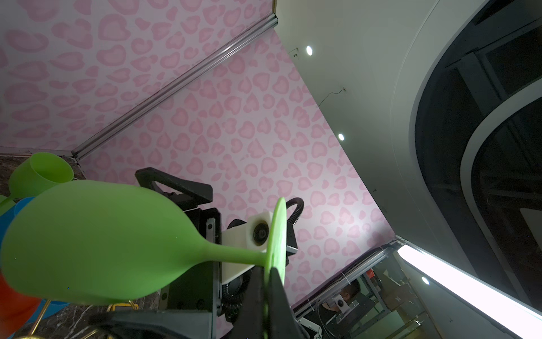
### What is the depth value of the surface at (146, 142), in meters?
roughly 0.796 meters

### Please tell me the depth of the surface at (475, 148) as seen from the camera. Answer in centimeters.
roughly 146.4 centimeters

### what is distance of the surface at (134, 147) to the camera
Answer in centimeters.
roughly 79.4 centimeters

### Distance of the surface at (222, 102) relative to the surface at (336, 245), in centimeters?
roughly 76.3 centimeters

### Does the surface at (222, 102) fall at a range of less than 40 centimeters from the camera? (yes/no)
no

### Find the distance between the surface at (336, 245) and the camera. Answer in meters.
roughly 0.838 meters

